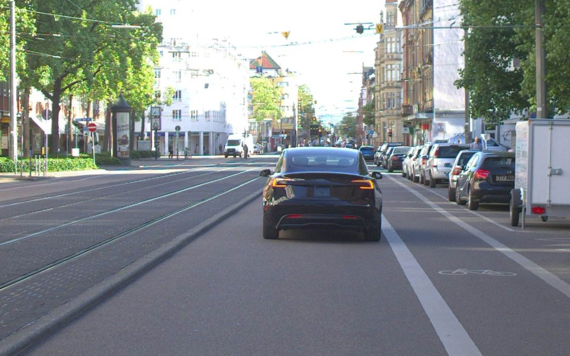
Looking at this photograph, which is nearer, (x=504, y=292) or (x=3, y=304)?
(x=3, y=304)

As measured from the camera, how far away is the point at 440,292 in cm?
1507

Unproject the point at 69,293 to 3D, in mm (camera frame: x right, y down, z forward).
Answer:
(-2085, 1107, 13559)

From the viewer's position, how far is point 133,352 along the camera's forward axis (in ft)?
33.7

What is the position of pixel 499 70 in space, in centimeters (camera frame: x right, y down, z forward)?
(998, -499, 6557)

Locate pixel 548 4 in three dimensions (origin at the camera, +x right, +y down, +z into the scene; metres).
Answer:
(9.44, -6.20, 50.47)

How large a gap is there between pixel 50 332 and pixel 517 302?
5.33 meters

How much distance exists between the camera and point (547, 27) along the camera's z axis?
171 ft

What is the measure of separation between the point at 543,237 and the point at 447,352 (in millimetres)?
14676

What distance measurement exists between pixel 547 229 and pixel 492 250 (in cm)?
522

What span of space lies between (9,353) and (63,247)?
1062cm

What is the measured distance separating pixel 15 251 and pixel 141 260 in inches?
99.2

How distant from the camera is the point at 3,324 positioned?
11.2 meters

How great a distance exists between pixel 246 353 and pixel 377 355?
38.7 inches

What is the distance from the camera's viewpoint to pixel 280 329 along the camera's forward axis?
11738 millimetres

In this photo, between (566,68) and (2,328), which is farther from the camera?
(566,68)

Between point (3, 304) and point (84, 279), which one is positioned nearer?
point (3, 304)

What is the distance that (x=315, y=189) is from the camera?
20.7 meters

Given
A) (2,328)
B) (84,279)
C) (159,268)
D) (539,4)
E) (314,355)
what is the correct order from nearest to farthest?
(314,355), (2,328), (84,279), (159,268), (539,4)

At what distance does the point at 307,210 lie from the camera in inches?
819

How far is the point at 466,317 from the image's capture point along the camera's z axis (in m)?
13.0

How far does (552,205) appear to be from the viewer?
1034 inches

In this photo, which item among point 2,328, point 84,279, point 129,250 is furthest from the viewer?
point 129,250
